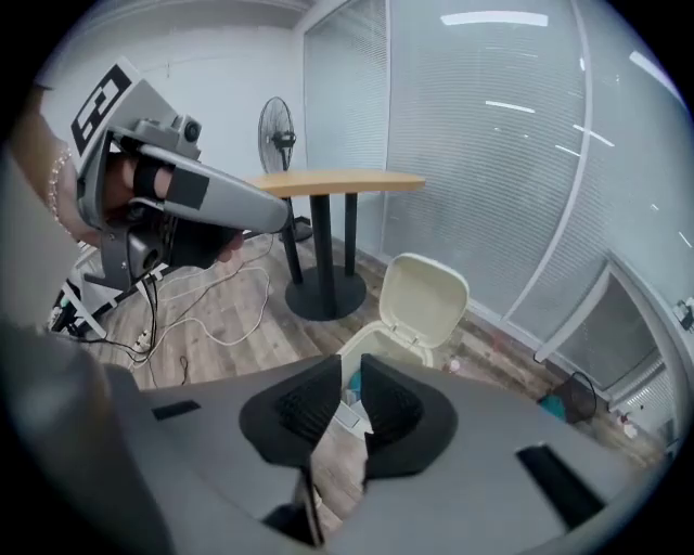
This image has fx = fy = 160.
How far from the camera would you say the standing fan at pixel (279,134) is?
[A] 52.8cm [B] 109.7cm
B
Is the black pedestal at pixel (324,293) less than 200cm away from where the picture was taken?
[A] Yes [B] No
A
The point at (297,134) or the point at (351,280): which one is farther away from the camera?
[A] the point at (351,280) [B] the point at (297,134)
B
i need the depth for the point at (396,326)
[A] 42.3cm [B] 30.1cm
A
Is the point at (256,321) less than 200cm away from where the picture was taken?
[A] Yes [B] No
A
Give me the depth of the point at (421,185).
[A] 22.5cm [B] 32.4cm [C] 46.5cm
C
